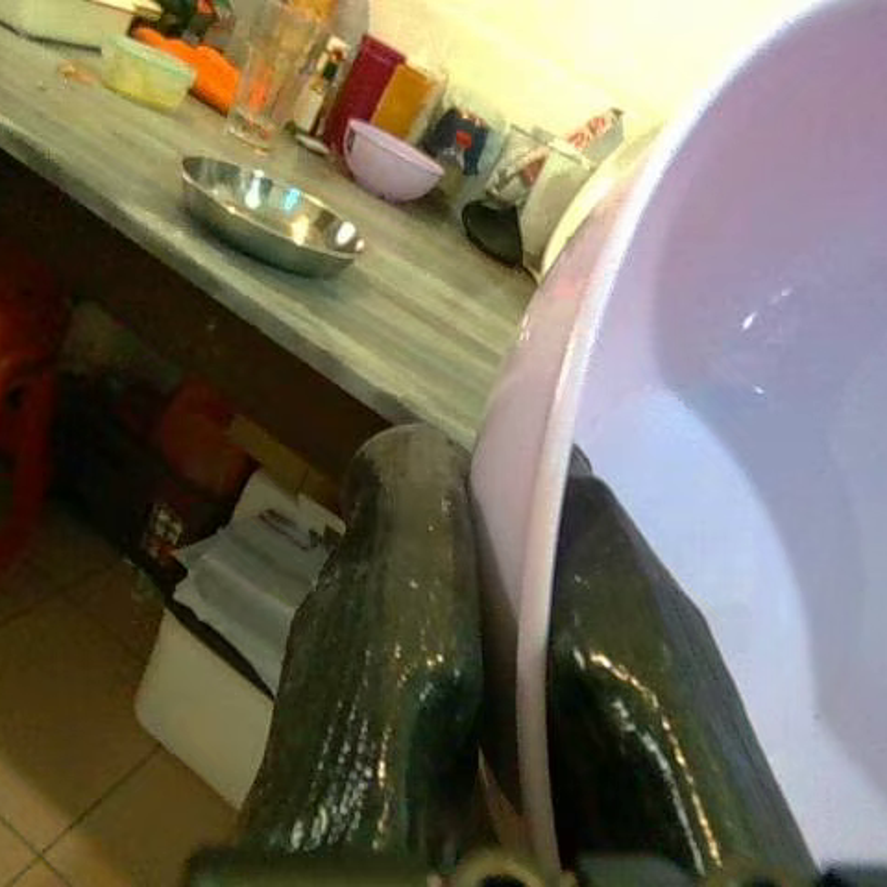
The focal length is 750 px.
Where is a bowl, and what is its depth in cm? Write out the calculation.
Pixel: (390, 167)
Opposite edges: (346, 144), (429, 189)
Apparent span = √((429 - 346)² + (189 - 144)²) = 94 px
Physical span ≈ 11.7 cm
Depth = focal length × physical span / apparent span = 750 × 11.7 / 94 = 93.4 cm
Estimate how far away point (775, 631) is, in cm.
13.4
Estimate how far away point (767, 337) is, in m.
0.126
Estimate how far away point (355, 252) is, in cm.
58.1
